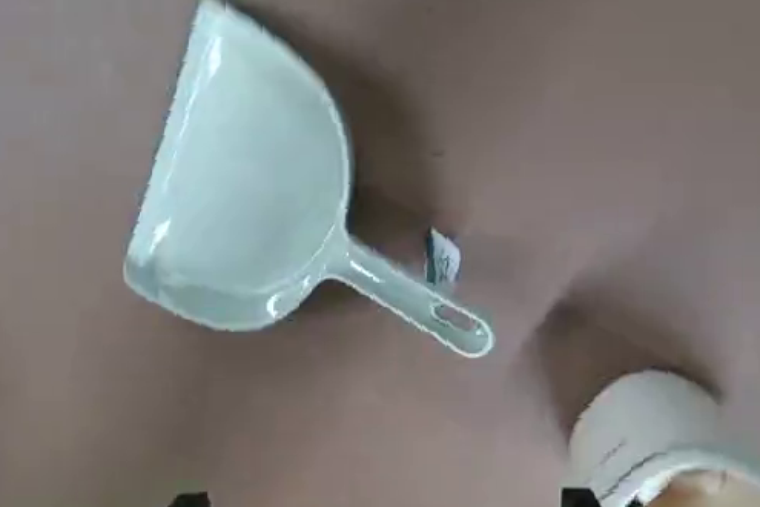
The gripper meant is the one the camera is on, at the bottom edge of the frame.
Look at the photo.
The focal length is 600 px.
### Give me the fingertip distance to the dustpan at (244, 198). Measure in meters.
0.367 m

